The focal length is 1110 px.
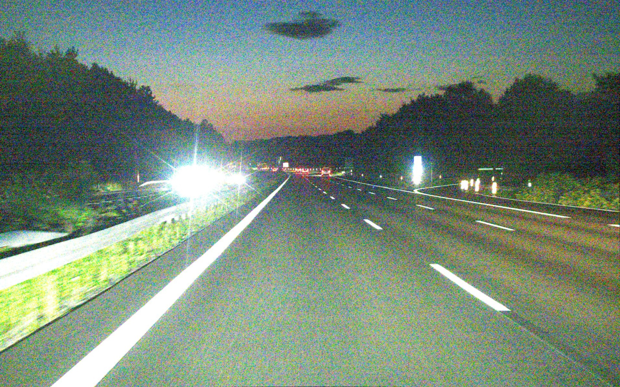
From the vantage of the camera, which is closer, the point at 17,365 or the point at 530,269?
the point at 17,365

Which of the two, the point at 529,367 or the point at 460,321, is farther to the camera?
the point at 460,321

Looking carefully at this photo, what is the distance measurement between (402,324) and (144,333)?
2.76 m

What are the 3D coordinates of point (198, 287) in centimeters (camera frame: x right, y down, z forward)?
(-149, 132, 1505)

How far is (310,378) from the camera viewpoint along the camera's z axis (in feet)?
27.5

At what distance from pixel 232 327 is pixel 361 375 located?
2.92 m

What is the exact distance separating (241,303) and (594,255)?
35.7 feet

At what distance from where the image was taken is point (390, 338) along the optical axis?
10508 mm

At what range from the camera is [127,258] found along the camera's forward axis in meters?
17.7

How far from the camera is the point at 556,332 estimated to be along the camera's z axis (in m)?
11.1

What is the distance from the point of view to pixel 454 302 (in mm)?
13364

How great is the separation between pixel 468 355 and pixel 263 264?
30.7 ft

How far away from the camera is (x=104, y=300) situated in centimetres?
1421

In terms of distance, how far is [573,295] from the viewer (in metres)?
14.5

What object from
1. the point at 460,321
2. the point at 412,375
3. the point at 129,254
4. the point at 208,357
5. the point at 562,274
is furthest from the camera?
the point at 129,254

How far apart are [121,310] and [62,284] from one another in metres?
0.76

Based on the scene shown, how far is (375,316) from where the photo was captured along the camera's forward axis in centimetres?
1220

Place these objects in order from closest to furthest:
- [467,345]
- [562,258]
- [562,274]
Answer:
[467,345] → [562,274] → [562,258]

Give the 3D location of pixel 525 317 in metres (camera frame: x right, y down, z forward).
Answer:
(2.40, 1.40, 12.20)

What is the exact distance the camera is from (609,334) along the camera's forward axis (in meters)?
11.0

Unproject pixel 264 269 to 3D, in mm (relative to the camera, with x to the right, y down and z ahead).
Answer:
(-706, 1291, 17950)

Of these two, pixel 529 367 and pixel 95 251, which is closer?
pixel 529 367

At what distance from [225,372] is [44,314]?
439 cm
